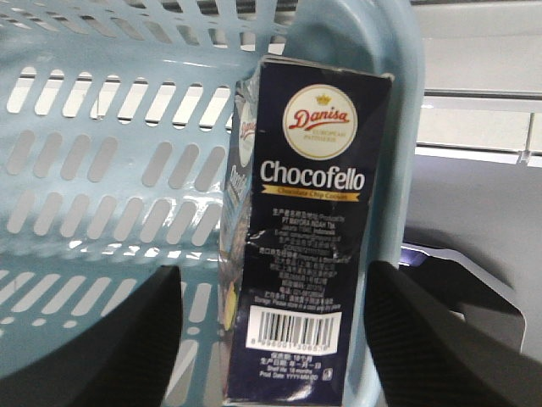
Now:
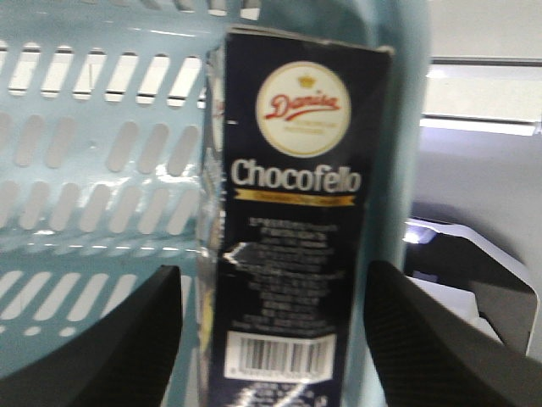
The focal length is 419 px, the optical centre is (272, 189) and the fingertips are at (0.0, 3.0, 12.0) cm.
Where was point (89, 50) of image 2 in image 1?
[134, 80]
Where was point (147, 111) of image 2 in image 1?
[181, 133]
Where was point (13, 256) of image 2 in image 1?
[50, 261]
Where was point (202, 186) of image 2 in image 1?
[226, 200]
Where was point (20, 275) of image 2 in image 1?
[58, 278]
